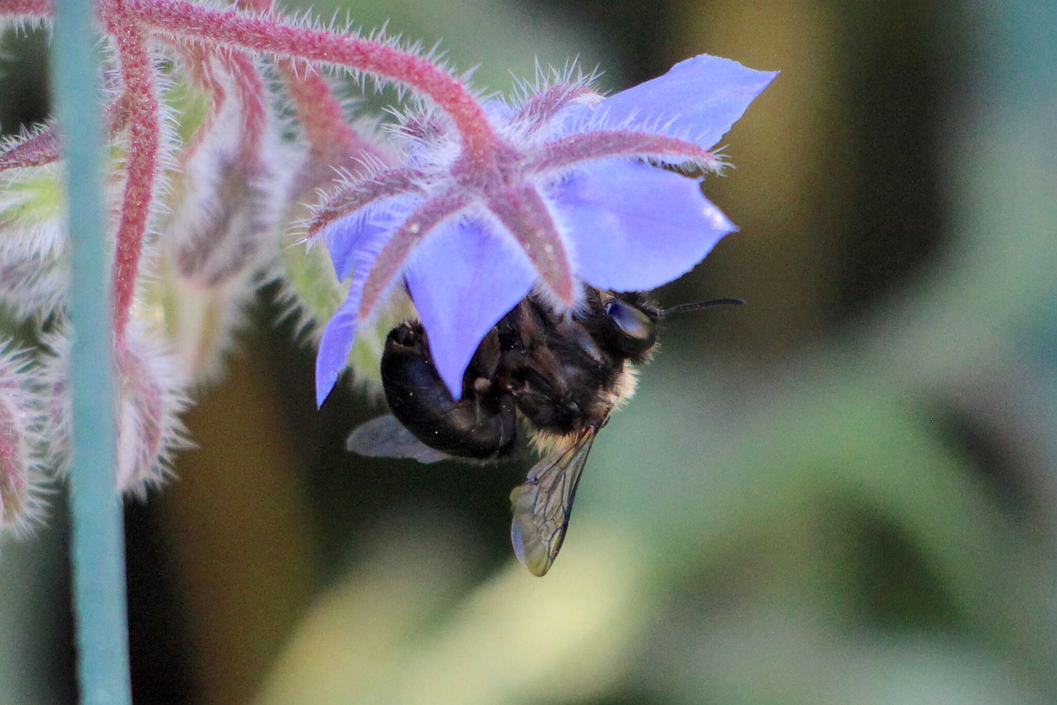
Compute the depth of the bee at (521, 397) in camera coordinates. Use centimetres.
8.0 cm.
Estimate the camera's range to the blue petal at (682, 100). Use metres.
0.075 m.
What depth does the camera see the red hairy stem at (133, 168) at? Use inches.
3.0 in.
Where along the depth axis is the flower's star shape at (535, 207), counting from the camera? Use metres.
0.070 m.
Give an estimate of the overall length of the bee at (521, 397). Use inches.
0.7 in.
